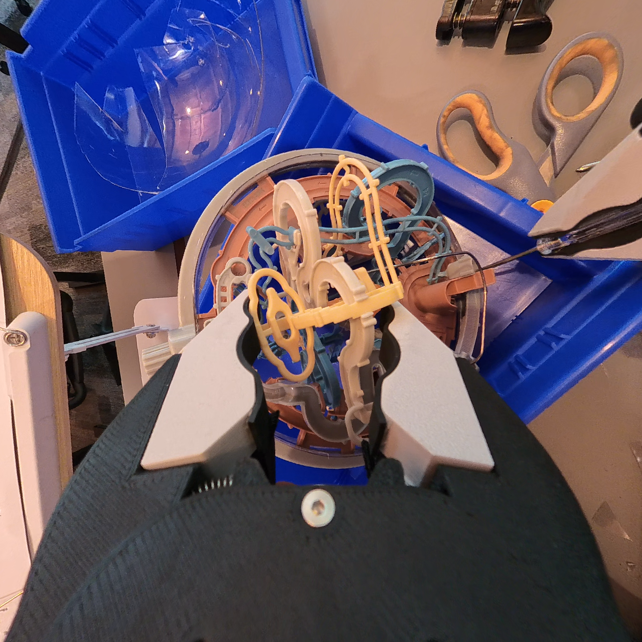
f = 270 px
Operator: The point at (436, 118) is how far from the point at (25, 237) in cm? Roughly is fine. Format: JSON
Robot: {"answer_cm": 284}
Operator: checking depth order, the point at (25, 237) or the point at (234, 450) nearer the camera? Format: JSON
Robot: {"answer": "point at (234, 450)"}
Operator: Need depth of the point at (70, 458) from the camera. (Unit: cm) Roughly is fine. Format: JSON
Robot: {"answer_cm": 23}
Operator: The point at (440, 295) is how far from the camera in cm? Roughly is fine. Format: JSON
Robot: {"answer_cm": 18}
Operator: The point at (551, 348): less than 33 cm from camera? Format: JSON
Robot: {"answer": true}
